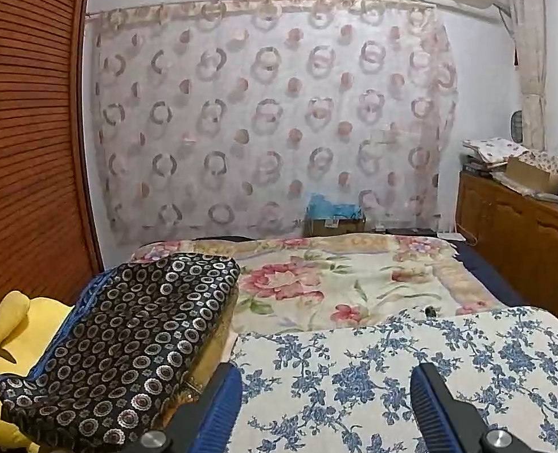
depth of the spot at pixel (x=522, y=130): 1.75 m
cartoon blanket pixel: No cartoon blanket in view
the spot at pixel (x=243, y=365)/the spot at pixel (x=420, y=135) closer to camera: The spot at pixel (x=243, y=365)
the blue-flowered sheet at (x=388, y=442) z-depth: 0.25 m
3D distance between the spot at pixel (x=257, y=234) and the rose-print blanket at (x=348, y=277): 1.10 m
